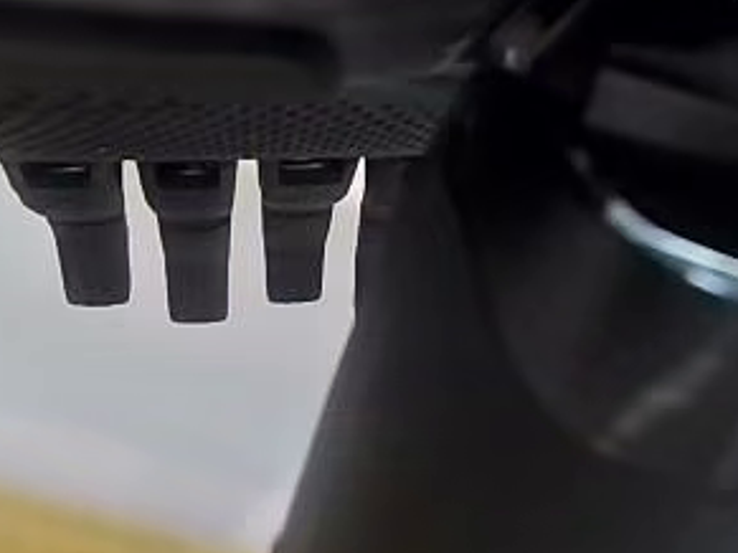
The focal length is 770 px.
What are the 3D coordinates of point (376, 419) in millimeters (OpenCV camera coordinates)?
(1, 14, 78)

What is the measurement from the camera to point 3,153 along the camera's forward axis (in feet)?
0.290

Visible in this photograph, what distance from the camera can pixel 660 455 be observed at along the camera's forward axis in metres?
0.066

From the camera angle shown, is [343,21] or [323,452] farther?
[323,452]

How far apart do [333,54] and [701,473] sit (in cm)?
4.5

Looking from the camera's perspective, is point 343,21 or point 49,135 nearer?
point 343,21

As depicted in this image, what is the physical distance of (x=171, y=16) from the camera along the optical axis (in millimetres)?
58

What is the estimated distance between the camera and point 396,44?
63mm

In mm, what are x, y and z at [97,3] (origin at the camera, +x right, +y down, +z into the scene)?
(-21, -21, 56)

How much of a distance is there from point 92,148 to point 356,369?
0.133 feet

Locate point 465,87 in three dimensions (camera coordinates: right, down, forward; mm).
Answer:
(9, -17, 70)

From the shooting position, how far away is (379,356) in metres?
0.077

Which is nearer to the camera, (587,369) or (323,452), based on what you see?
(587,369)

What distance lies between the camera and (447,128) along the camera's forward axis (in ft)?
0.231

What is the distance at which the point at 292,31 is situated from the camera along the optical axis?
0.060 meters

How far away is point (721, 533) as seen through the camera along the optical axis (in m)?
0.070

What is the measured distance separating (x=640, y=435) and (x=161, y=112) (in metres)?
0.053

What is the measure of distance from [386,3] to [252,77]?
0.014 metres

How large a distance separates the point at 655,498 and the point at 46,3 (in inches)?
2.51

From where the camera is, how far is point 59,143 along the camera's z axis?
8.5cm
